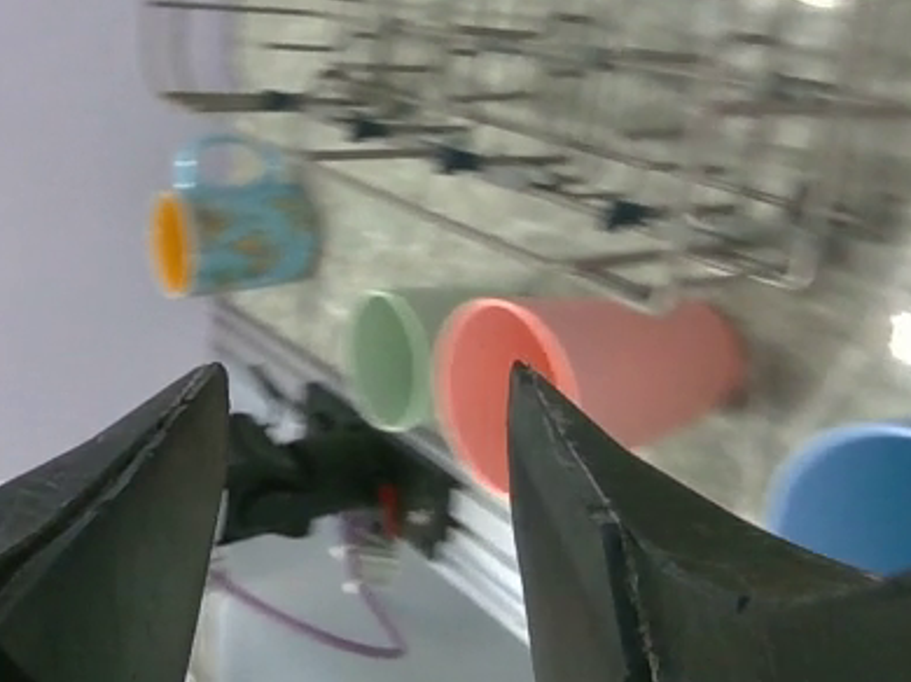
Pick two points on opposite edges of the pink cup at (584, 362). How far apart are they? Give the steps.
Physical size ≈ 14.4 cm
Opposite edges: (441, 414), (720, 315)
Size in the image = sqrt((720 - 441)^2 + (414 - 315)^2) = 296 px
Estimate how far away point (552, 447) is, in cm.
10.6
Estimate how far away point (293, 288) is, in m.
0.811
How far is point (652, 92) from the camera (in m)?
0.469
